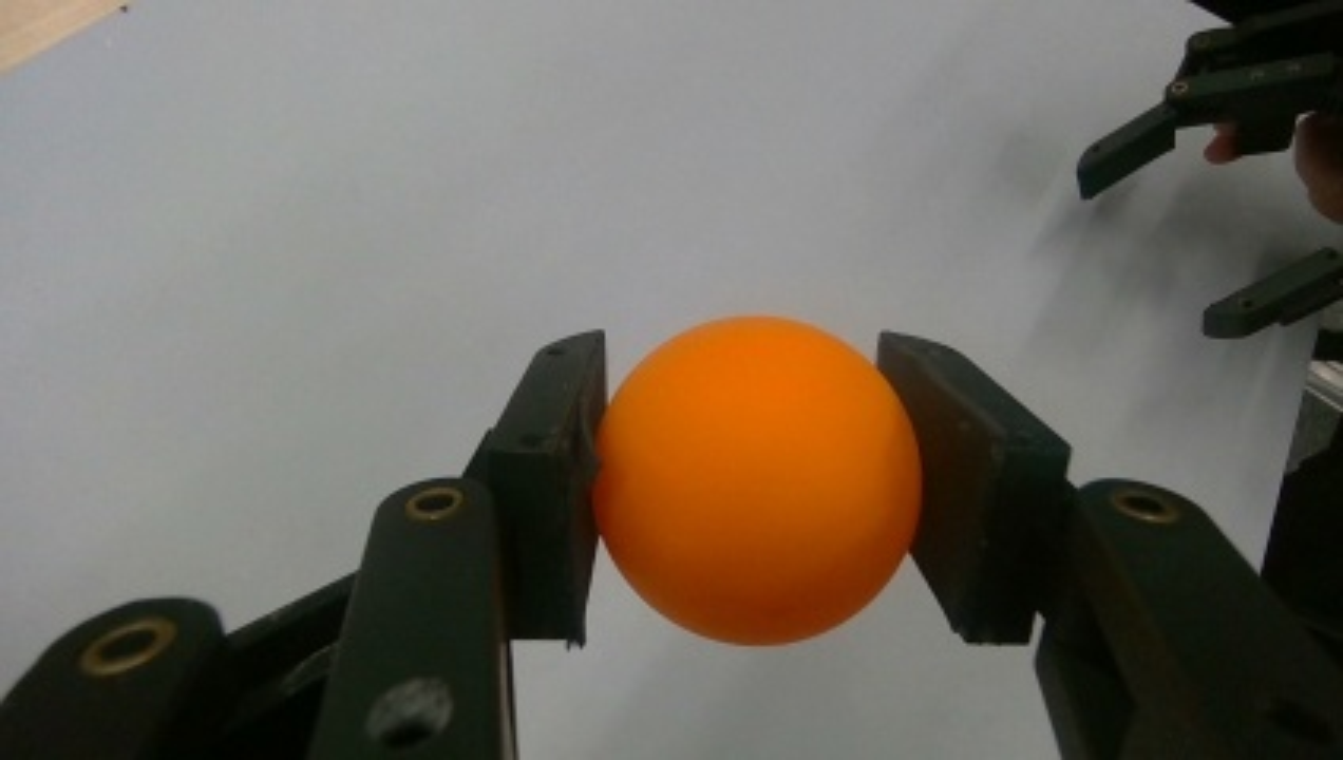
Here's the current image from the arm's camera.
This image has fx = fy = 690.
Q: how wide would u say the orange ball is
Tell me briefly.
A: Close to 4.2 centimetres.
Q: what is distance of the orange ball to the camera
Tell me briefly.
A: Depth: 8.0 centimetres.
